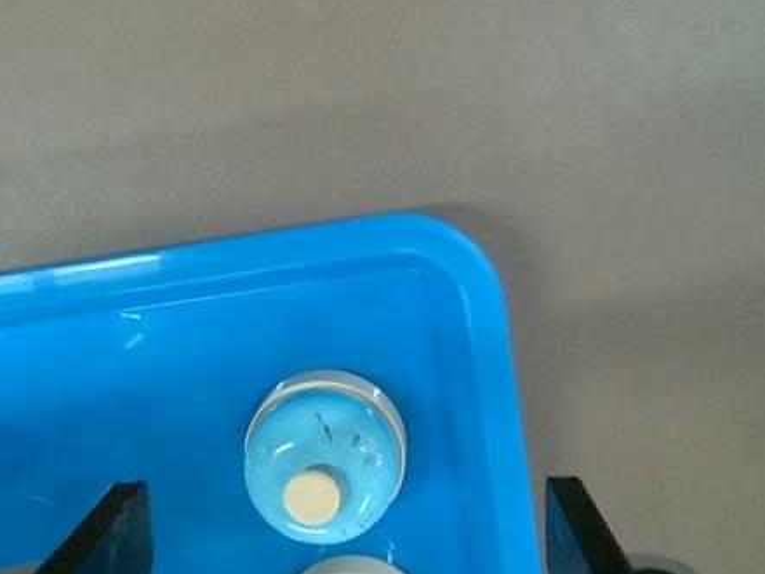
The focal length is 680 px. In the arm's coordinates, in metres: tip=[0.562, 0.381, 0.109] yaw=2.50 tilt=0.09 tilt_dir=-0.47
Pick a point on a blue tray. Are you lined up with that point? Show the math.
Blue tray: pixel (103, 373)
Going straight down, the gripper lands at: (385, 358)
Error right in the image ≈ -0.117 m
Error up in the image ≈ -0.007 m
Image right, in the arm's axes = (cos(yaw), sin(yaw)) = (cos(2.50), sin(2.50)) = (-0.801, 0.598)
Image up, in the arm's axes = (-sin(yaw), cos(yaw)) = (-0.598, -0.801)
Move = error right × image right + error up × image up = -0.117 × (-0.801, 0.598) + (-0.007) × (-0.598, -0.801) = (0.098, -0.064) m
New position = tip + move = (0.562, 0.381) + (0.098, -0.064) = (0.660, 0.317) m
Length of the move = √(0.098² + (-0.064)²) = 0.117 m
Lined up (within 0.02 m)? 0.117 ≥ 0.02, so no
